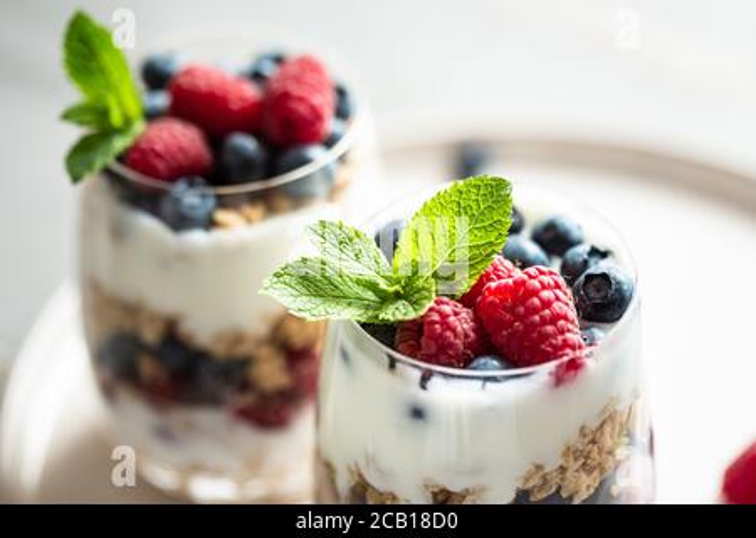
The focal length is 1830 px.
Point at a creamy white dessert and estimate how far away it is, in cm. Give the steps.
Location: (486, 416)
Edge pixels: (318, 436), (644, 392)
Size in the image = √((644 − 318)² + (436 − 392)²) = 329 px
Physical size ≈ 7.2 cm
Depth = focal length × physical size / size in the image = 1830 × 7.2 / 329 = 40.0 cm
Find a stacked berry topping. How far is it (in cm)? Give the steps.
Location: (204, 123)
Edge pixels: (73, 106), (338, 140)
Size in the image = √((338 − 73)² + (140 − 106)²) = 267 px
Physical size ≈ 7.2 cm
Depth = focal length × physical size / size in the image = 1830 × 7.2 / 267 = 49.3 cm
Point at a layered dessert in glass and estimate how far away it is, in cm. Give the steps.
Location: (214, 268)
Edge pixels: (190, 496), (237, 49)
Size in the image = √((237 − 190)² + (496 − 49)²) = 449 px
Physical size ≈ 12.0 cm
Depth = focal length × physical size / size in the image = 1830 × 12.0 / 449 = 48.9 cm
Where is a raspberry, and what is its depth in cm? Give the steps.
Location: (531, 316)
Edge pixels: (484, 288), (582, 350)
Size in the image = √((582 − 484)² + (350 − 288)²) = 116 px
Physical size ≈ 2.5 cm
Depth = focal length × physical size / size in the image = 1830 × 2.5 / 116 = 39.4 cm
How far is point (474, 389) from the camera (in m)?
0.389
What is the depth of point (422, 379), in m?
0.391
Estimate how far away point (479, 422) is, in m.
0.393
